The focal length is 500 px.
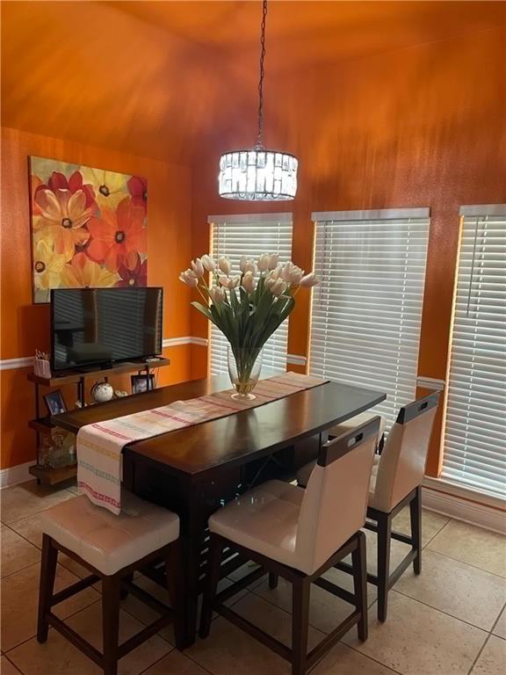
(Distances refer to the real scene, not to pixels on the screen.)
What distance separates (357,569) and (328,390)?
1.05m

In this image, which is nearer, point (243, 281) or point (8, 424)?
point (243, 281)

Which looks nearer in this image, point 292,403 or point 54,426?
point 292,403

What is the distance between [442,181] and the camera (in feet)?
10.5

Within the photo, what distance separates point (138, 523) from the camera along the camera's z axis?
200 cm

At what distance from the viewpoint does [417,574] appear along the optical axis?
2.76 m

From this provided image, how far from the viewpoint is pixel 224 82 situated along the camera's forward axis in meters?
3.78

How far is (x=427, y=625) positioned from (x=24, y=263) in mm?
3272

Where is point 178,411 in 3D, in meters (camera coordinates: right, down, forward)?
(-0.36, 0.36, 2.44)

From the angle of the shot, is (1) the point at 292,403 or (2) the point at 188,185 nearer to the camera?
(1) the point at 292,403

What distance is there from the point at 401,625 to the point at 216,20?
3.41 metres

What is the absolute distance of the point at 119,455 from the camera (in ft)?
6.47

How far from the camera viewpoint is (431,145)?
3.23m

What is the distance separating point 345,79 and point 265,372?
2.12m

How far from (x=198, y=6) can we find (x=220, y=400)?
220 centimetres

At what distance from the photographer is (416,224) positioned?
3375mm

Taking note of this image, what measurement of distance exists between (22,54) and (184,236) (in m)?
2.05

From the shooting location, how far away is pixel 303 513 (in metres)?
1.84

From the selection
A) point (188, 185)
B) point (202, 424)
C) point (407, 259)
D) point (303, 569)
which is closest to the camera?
point (303, 569)

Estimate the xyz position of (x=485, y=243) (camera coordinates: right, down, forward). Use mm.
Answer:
(1437, -584, 3109)

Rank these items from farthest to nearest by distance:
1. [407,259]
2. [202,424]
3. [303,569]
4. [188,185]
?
[188,185] > [407,259] > [202,424] > [303,569]

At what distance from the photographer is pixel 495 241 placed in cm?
307

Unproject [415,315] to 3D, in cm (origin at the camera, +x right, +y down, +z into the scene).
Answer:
(111, -15, 345)
